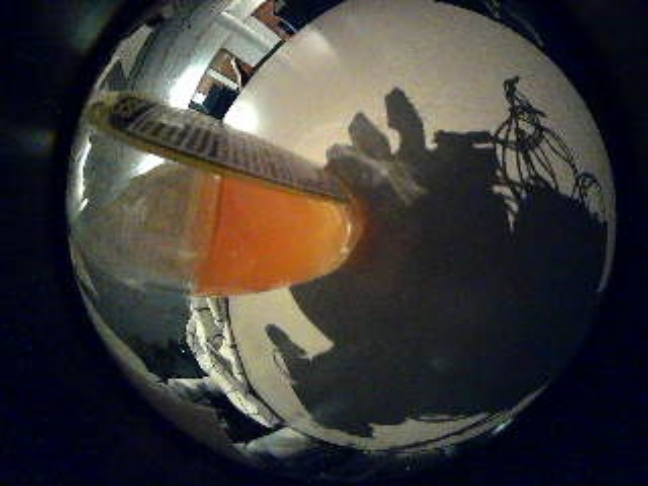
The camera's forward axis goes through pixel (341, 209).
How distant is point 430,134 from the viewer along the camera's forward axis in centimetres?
6.8

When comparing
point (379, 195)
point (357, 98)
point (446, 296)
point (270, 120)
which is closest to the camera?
point (446, 296)

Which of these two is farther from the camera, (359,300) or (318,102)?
(318,102)

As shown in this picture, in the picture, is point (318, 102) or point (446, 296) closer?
point (446, 296)

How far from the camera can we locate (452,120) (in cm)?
6.2

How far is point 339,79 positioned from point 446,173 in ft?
0.41

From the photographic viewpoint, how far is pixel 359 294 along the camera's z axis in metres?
0.07

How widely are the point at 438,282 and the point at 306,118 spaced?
0.496 ft

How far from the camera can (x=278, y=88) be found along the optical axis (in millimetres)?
188

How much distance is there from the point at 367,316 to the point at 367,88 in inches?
5.81

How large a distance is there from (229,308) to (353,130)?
9.81 inches

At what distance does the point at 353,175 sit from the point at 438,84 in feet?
0.27

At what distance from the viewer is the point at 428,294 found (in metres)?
0.06

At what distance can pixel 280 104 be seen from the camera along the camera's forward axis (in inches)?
6.40

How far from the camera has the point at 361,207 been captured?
7.8cm

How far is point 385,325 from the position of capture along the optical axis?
0.200 feet

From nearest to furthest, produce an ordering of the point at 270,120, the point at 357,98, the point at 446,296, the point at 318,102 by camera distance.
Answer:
the point at 446,296 < the point at 357,98 < the point at 318,102 < the point at 270,120

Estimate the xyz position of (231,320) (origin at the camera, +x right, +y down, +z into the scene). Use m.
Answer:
(-0.154, 0.152, 0.139)

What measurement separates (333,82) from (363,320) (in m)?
0.18

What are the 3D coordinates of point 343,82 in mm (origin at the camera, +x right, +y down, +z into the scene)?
(-3, -111, 110)

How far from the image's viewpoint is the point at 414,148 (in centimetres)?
7.1

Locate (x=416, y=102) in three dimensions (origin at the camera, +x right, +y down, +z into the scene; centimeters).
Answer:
(4.2, -6.3, 7.4)

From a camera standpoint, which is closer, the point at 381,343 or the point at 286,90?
the point at 381,343
